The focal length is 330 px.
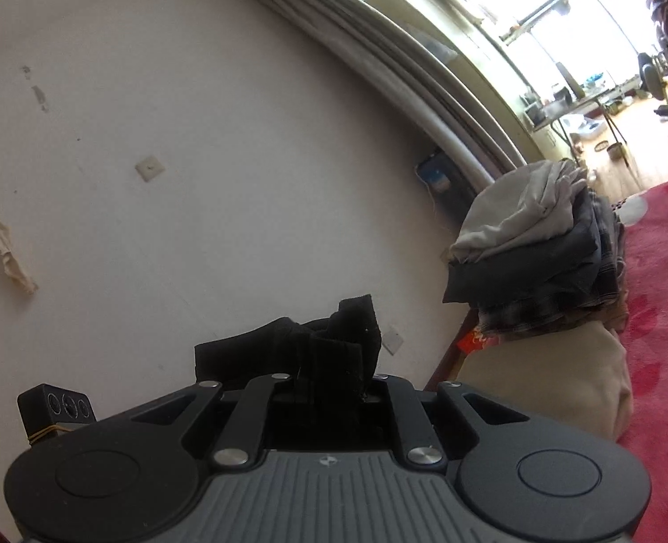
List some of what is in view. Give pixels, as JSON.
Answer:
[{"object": "red bed", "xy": [654, 288]}]

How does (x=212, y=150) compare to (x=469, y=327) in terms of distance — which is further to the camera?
(x=469, y=327)

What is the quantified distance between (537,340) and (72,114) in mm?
1500

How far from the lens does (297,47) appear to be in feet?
4.363

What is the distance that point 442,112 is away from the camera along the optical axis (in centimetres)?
124.2

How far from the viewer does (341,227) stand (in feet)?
4.011

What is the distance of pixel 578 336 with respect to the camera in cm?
29.7

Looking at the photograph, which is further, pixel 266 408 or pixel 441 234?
pixel 441 234

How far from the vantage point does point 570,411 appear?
0.244 m

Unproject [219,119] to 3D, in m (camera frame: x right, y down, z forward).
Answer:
(-0.426, -0.572, 1.109)

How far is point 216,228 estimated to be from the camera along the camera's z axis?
102.7 centimetres

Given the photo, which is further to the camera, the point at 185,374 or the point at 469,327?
the point at 469,327

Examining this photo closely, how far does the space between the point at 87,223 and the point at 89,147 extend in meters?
0.298

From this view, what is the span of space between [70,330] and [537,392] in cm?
110.0

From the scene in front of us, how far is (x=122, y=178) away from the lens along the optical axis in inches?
36.11

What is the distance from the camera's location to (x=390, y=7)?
1334mm

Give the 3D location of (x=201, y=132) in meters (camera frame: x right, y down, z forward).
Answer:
(-0.478, -0.506, 1.070)

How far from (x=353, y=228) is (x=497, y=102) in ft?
3.263
